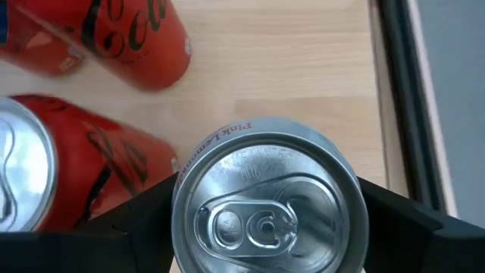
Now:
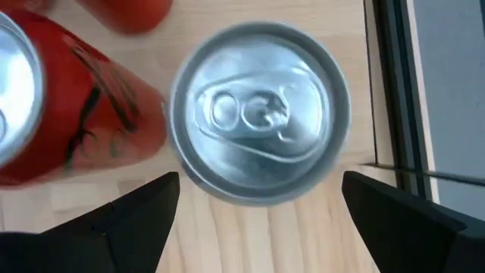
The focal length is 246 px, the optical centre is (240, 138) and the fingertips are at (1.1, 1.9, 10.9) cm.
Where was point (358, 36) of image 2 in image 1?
[370, 99]
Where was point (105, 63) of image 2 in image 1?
[117, 132]
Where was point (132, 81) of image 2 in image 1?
[143, 144]
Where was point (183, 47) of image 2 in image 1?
[197, 102]
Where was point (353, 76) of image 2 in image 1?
[365, 134]
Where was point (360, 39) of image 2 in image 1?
[372, 102]
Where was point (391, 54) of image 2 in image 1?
[405, 109]
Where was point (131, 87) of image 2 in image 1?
[141, 153]
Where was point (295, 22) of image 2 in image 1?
[304, 82]
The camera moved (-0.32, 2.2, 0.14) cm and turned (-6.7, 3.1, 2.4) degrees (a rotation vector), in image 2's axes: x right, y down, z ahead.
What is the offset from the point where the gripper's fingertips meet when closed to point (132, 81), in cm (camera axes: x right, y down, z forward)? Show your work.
Match in image 1: (143, 144)
Lens distortion: small
With the camera's turn undone = (143, 144) rotated by (6.7, -3.1, -2.4) degrees = (127, 119)
Disparity in y = 119 - 81 = 38 px
Pixels from centre = 119 - 138 = -19 px
Depth = (focal length · move down - pixels from centre · move ahead) / disparity = (246 · 2.2 - (-19) · 0.14) / 38 = (541.2 - (-2.66)) / 38 = 543.86 / 38 = 14.3 cm
Right of the camera = (x - centre x) · depth / focal length = (132 - 240) · 14.3 / 246 = -6.3 cm
Down from the camera = (y - centre y) · depth / focal length = (81 - 138) · 14.3 / 246 = -3.3 cm
From the fingertips = (right, down, depth) - fingertips = (-6.3, -3.3, 14.3) - (1.1, 1.9, 10.9) = (-7.4, -5.2, 3.4) cm
Between the fingers? no
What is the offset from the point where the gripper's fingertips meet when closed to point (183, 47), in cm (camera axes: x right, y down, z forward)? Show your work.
Match in image 1: (197, 102)
Lens distortion: small
With the camera's turn undone = (197, 102) rotated by (6.7, -3.1, -2.4) degrees = (180, 74)
Disparity in y = 74 - 47 = 27 px
Pixels from centre = 74 - 138 = -64 px
Depth = (focal length · move down - pixels from centre · move ahead) / disparity = (246 · 2.2 - (-64) · 0.14) / 27 = (541.2 - (-8.96)) / 27 = 550.16 / 27 = 20.4 cm
Right of the camera = (x - centre x) · depth / focal length = (183 - 240) · 20.4 / 246 = -4.7 cm
Down from the camera = (y - centre y) · depth / focal length = (47 - 138) · 20.4 / 246 = -7.5 cm
From the fingertips = (right, down, depth) - fingertips = (-4.7, -7.5, 20.4) - (1.1, 1.9, 10.9) = (-5.8, -9.4, 9.5) cm
Between the fingers? no
